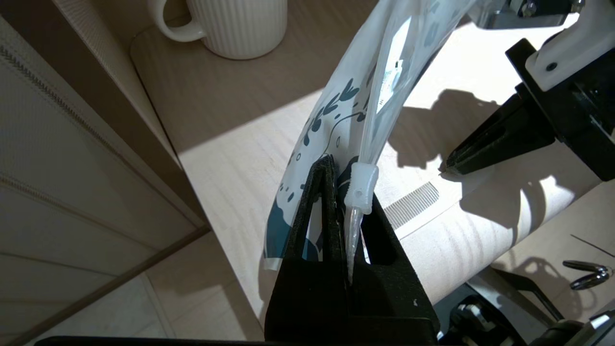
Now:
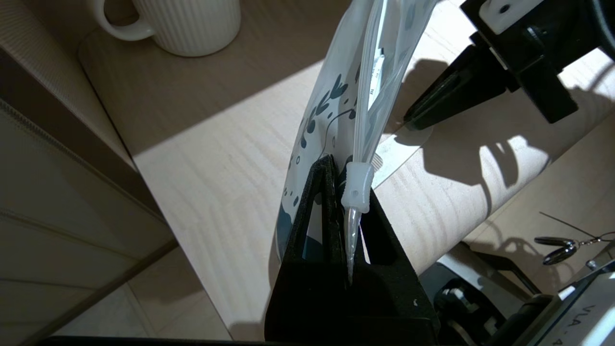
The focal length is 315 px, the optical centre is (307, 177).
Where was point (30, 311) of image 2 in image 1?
[55, 291]
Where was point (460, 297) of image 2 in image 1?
[476, 314]
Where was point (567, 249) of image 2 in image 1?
[598, 275]
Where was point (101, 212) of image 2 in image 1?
[129, 202]
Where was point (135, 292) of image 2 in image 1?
[152, 282]
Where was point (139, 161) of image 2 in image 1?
[183, 159]
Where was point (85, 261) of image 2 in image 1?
[110, 248]
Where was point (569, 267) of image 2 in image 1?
[591, 293]
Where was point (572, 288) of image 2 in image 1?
[606, 317]
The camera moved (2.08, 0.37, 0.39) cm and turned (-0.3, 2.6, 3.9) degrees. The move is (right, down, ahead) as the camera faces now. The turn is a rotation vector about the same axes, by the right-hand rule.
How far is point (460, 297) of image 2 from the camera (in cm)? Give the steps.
Same point in image 1: (476, 314)
Lens distortion: small
With the camera's turn undone = (476, 314) rotated by (0.3, -2.6, -3.9) degrees = (466, 298)
Disparity in x = 466 − 460 = 6 px, too small to triangulate
Estimated depth ≈ 79.2 cm
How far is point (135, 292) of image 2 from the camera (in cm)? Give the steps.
Same point in image 1: (152, 282)
Lens distortion: small
With the camera's turn undone = (152, 282) rotated by (0.3, -2.6, -3.9) degrees = (142, 294)
Disparity in x = 142 − 135 = 7 px, too small to triangulate
Estimated depth ≈ 91.8 cm
